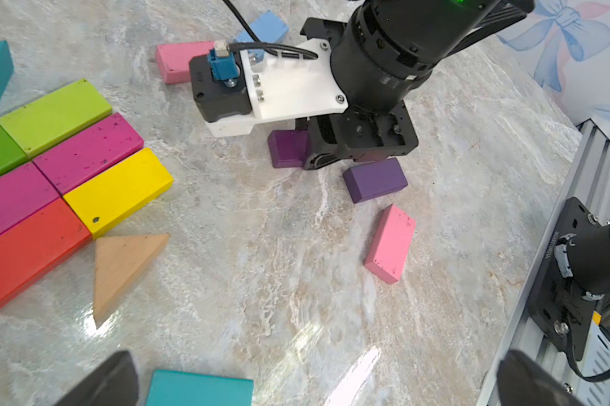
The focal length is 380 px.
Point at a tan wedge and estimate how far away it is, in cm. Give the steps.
Pixel: (123, 269)
Endpoints: (94, 251), (134, 282)
Size in the image = √((134 - 94)² + (282 - 251)²) = 51 px
True size ≈ 2.8 cm
Distance from the camera = focal length · true size / size in the image = 380 · 2.8 / 51 = 20.9 cm
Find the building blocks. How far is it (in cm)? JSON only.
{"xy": [22, 182], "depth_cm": 22.9}
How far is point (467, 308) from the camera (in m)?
0.356
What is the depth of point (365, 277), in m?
0.323
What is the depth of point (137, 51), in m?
0.319
